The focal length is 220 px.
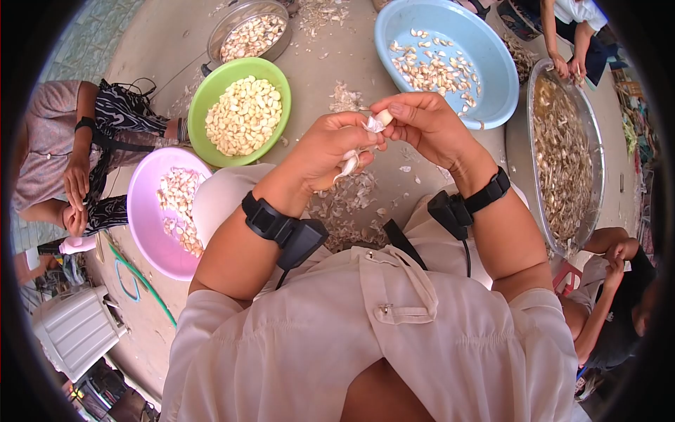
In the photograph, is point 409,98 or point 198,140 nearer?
point 409,98

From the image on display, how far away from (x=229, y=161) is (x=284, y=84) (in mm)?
275

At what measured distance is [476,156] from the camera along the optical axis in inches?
7.80

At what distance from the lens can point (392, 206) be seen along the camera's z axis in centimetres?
64.7

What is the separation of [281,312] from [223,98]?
0.676 m

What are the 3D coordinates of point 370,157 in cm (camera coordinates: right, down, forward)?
(3.8, -6.3, 24.0)

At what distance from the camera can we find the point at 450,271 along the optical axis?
0.314 m

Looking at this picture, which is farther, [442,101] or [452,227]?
[452,227]

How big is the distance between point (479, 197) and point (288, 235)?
23.1 cm

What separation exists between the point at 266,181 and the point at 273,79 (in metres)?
0.508

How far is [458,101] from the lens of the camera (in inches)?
22.78

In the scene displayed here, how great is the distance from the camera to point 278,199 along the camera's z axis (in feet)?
0.738

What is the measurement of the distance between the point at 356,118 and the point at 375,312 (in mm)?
193

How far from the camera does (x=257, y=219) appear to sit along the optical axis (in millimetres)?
224

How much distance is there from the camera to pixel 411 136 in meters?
0.250

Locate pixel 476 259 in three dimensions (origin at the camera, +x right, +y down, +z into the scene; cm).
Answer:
(22.3, 7.6, 28.8)

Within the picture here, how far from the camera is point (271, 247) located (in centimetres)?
23.9

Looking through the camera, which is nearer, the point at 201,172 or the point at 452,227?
the point at 452,227

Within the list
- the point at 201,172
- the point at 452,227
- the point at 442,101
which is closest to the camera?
the point at 442,101

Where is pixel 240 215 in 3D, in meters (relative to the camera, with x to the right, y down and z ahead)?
(-0.112, 0.003, 0.230)

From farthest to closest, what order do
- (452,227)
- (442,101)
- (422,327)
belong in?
1. (452,227)
2. (442,101)
3. (422,327)

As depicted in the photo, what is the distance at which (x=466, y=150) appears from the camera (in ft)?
0.648

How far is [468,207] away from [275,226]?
0.233 meters
